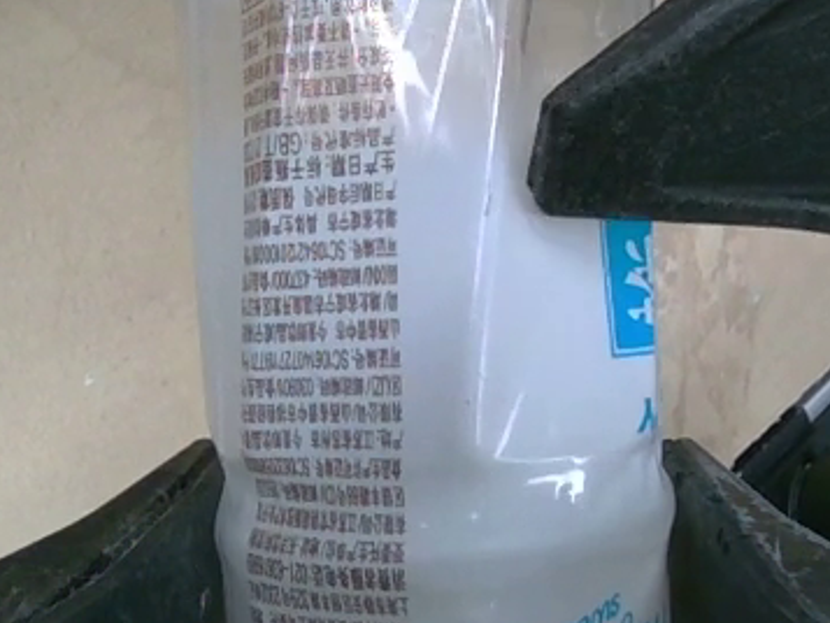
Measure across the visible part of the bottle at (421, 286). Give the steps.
True size ≈ 5.2 cm
Edges: (199, 294), (650, 279)
Size in the image = sqrt((650 - 199)^2 + (294 - 279)^2) = 451 px
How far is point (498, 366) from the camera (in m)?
0.104
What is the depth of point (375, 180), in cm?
10.3
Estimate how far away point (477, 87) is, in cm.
10.3
